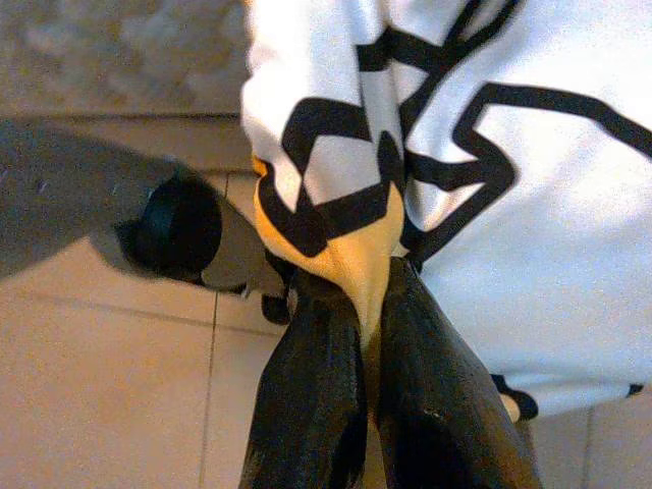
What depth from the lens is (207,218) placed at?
348 mm

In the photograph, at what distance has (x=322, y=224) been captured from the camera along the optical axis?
75 mm

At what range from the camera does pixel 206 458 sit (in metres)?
0.703

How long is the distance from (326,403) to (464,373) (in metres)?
0.022

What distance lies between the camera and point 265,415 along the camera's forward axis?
0.061m

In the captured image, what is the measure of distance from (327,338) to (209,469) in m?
0.759

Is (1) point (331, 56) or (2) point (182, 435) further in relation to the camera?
(2) point (182, 435)

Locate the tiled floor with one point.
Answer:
(101, 387)

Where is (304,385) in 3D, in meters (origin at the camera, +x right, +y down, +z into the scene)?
(-0.003, 0.022, 0.063)

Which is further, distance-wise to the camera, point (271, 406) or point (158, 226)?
point (158, 226)

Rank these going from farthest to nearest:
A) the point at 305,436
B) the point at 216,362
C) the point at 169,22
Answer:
the point at 216,362 → the point at 169,22 → the point at 305,436

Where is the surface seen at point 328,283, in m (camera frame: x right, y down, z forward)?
(0.001, 0.008, 0.076)

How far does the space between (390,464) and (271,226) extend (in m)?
0.047

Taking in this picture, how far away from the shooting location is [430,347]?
6.6 centimetres

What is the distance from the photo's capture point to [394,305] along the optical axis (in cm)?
7.2

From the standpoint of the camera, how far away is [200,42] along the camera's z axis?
299mm

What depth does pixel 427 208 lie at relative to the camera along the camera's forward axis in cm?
10.8
